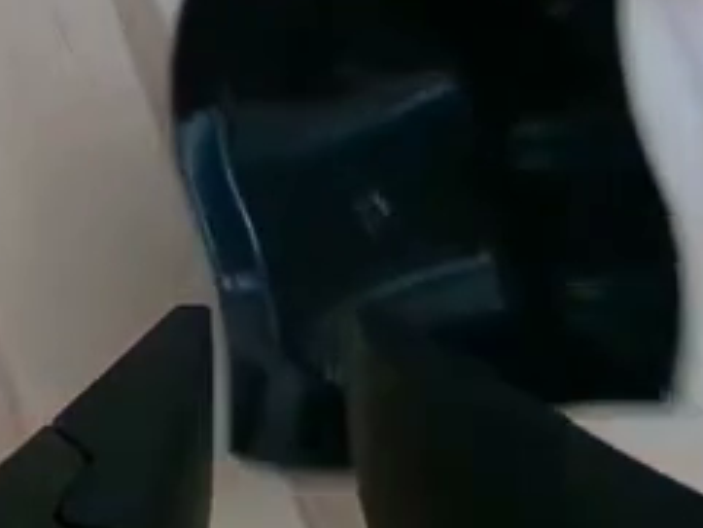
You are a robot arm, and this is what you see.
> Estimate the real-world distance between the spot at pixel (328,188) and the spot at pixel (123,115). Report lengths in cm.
4.3
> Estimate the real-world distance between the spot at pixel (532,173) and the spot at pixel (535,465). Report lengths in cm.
12.9
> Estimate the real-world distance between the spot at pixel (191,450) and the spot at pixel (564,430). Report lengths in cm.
2.9
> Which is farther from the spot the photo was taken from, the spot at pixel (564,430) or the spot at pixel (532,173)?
spot at pixel (532,173)
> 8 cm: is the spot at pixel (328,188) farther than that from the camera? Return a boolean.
True
